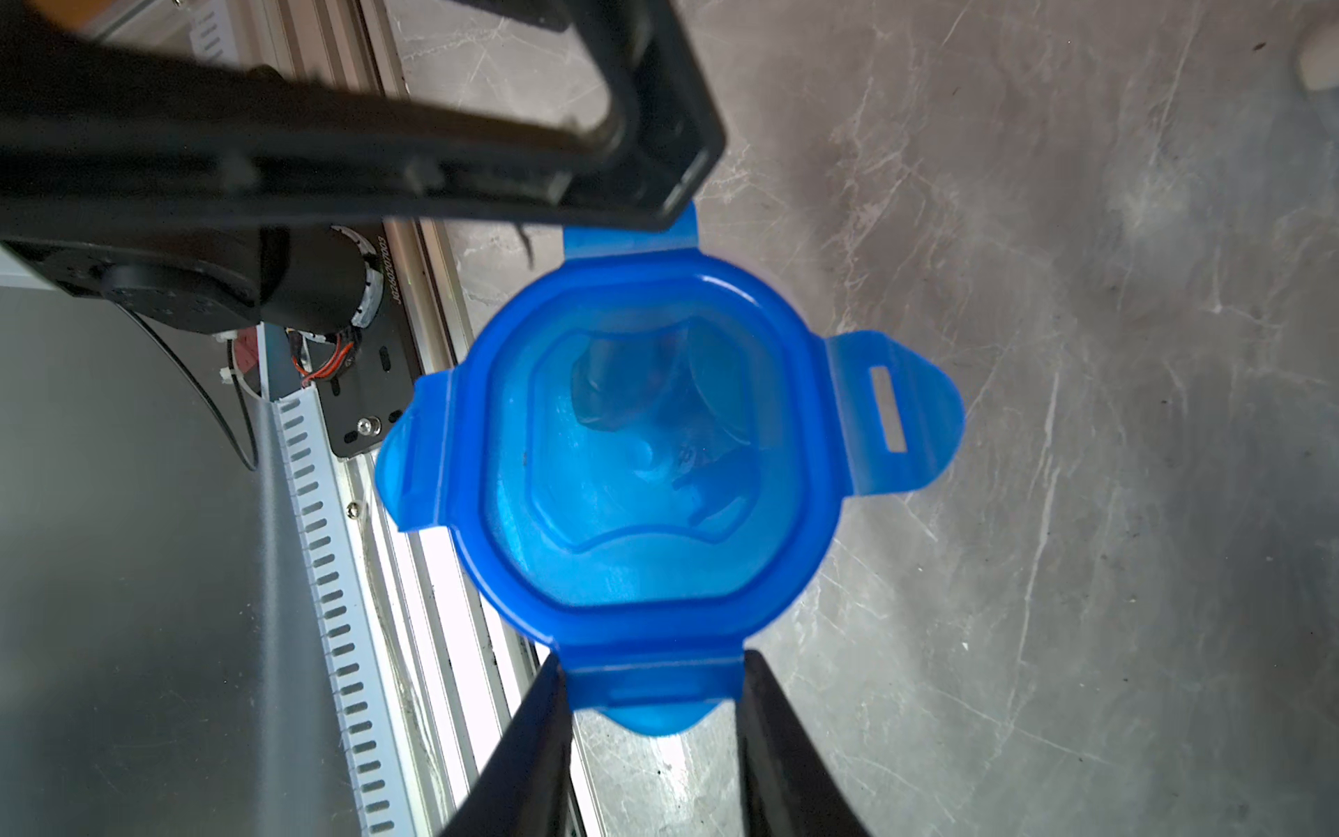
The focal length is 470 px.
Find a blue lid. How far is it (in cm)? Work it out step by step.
Location: (644, 475)
Edge pixels: (506, 617), (789, 306)
Apparent span = sqrt((789 - 506)^2 + (617 - 306)^2) = 420 px
Physical span: about 8.2 cm
Distance = focal length * physical span / apparent span = 470 * 8.2 / 420 = 9.2 cm
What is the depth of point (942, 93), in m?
0.237
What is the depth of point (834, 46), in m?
0.250
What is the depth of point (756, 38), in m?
0.260
